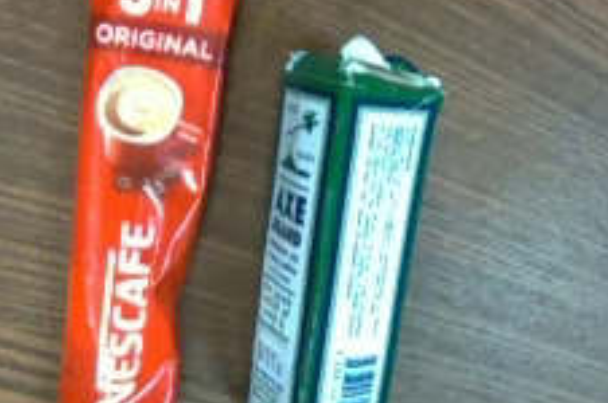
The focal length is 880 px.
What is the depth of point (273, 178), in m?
0.218
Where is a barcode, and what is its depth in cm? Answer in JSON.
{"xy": [364, 364], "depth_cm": 20.6}
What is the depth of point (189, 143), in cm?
19.6
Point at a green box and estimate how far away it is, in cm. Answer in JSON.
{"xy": [364, 103], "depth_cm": 18.2}
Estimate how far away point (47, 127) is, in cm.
19.5
